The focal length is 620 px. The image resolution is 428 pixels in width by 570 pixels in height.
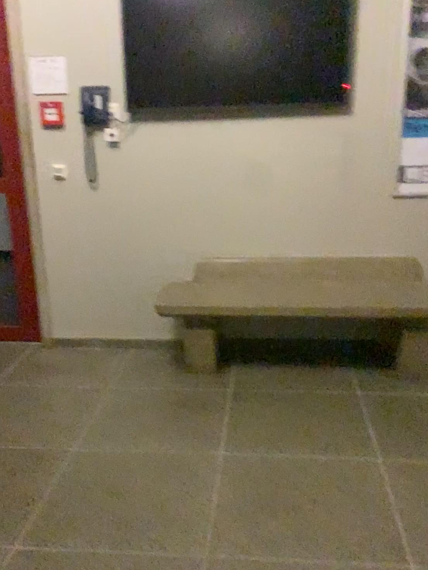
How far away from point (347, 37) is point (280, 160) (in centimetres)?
74

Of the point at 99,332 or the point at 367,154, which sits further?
the point at 99,332

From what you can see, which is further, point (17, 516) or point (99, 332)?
point (99, 332)

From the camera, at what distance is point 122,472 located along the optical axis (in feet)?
8.54

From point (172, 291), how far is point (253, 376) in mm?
690

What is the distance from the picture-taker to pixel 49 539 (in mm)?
2192

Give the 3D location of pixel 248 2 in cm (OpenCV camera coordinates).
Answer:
(18, -153, 343)

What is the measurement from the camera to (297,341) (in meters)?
3.81

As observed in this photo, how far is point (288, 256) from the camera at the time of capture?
3.83m

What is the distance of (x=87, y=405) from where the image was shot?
322cm

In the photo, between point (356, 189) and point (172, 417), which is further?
point (356, 189)

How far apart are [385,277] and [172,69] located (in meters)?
1.71

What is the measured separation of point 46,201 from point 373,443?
7.95 ft

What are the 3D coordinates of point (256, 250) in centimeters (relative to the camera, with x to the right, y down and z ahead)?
(26, -21, 384)

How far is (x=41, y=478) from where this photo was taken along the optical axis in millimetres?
2566

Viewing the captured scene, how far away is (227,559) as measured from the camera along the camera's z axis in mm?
2062

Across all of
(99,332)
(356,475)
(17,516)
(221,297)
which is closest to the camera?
(17,516)

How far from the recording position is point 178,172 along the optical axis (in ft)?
12.4

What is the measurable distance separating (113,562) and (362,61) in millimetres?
2872

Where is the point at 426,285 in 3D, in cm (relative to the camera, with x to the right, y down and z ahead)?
(123, 1, 363)

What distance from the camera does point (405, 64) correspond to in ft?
11.4

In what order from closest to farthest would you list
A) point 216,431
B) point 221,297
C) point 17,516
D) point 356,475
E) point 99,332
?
1. point 17,516
2. point 356,475
3. point 216,431
4. point 221,297
5. point 99,332

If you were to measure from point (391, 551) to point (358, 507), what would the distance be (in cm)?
25
